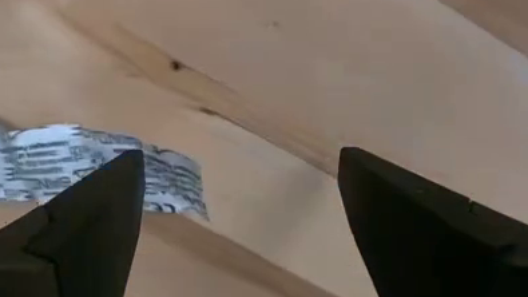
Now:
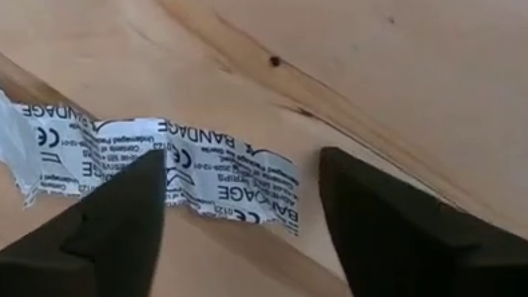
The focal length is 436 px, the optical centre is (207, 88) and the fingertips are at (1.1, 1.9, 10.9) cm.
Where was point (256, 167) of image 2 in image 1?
[163, 165]
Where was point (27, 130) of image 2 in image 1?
out of view
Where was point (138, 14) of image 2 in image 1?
[40, 25]
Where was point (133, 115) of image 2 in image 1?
[46, 122]
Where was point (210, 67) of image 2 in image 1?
[115, 73]
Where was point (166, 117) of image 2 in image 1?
[79, 122]
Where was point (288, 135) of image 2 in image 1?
[194, 134]
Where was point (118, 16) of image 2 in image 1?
[21, 28]
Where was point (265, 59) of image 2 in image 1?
[166, 64]
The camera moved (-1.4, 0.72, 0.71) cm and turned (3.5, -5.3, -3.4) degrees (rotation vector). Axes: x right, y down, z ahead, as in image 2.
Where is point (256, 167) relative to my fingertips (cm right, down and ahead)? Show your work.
Match in image 1: (163, 165)
Lens distortion: small
With the camera's turn undone = (163, 165) rotated by (-3.5, 5.3, 3.4) degrees = (198, 191)
Parallax in x = 198 - 256 = -58 px
Pixels from centre = 198 - 207 = -9 px
Depth = (focal length · move right - pixels from centre · move ahead) / parallax = (436 · (-1.4) - (-9) · 0.71) / (-58) = (-610.4 - (-6.39)) / (-58) = -604.01 / (-58) = 10.4 cm
Right of the camera = (x - centre x) · depth / focal length = (256 - 207) · 10.4 / 436 = 1.2 cm
Down from the camera = (y - centre y) · depth / focal length = (167 - 88) · 10.4 / 436 = 1.9 cm
Offset = (right, down, depth) - fingertips = (1.2, 1.9, 10.4) - (1.1, 1.9, 10.9) = (0.1, 0.0, -0.5) cm
Between the fingers? yes
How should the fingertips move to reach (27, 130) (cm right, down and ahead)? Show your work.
Match in image 1: out of view, so can't triangulate
Depth by eye ≈ 12.8 cm
Right of the camera = (x - centre x) · depth / focal length = (27 - 207) · 12.8 / 436 = -5.3 cm
Down from the camera = (y - centre y) · depth / focal length = (130 - 88) · 12.8 / 436 = 1.2 cm
Offset = (right, down, depth) - fingertips = (-5.3, 1.2, 12.8) - (1.1, 1.9, 10.9) = (-6.4, -0.7, 1.9) cm
Between the fingers? no
